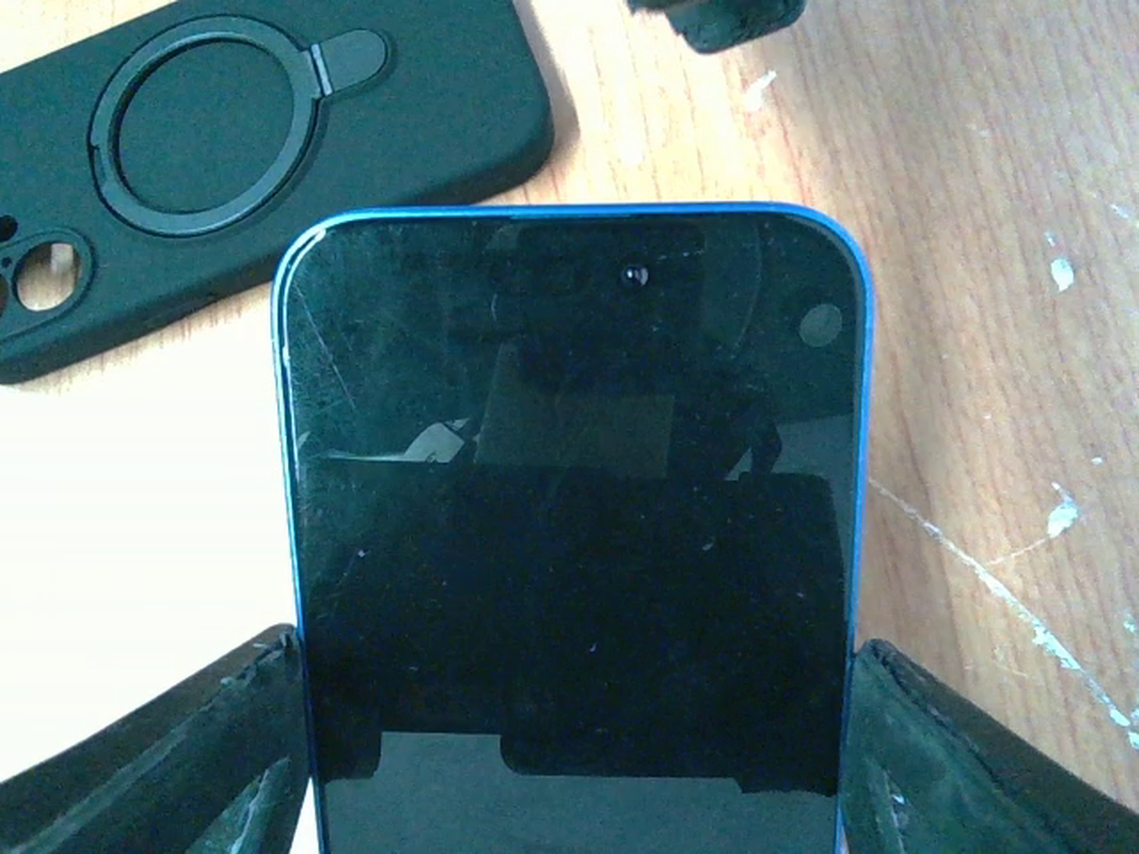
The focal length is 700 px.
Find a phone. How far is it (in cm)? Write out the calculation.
Position in the image: (575, 426)
Endpoints: (290, 529), (858, 529)
Span in the image = 858 − 290 = 568 px
Actual span ≈ 7.1 cm
Distance = focal length × actual span ÷ span in the image = 700 × 7.1 ÷ 568 = 8.8 cm
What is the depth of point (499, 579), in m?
0.087
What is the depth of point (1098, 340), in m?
0.133
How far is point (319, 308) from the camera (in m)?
0.084
